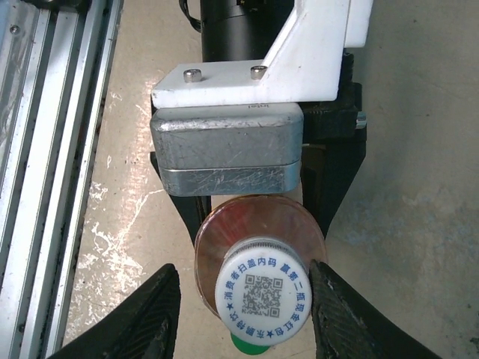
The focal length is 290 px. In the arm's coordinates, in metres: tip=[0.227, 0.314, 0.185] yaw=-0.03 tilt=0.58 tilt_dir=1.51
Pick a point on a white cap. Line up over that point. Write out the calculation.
White cap: pixel (263, 295)
Going straight down, the gripper lands at: (244, 277)
Gap right in the image ≈ 0.006 m
Gap up in the image ≈ -0.004 m
Image right, in the arm's axes = (cos(yaw), sin(yaw)) = (cos(-0.03), sin(-0.03)) = (1.000, -0.030)
Image up, in the arm's axes = (-sin(yaw), cos(yaw)) = (0.030, 1.000)
Move = gap right × image right + gap up × image up = 0.006 × (1.000, -0.030) + (-0.004) × (0.030, 1.000) = (0.006, -0.004) m
Goal = tip + move = (0.227, 0.314) + (0.006, -0.004) = (0.233, 0.310) m
Length of the move = √(0.006² + (-0.004)²) = 0.007 m
Lined up already (within 0.02 m)? 0.007 < 0.02, so yes
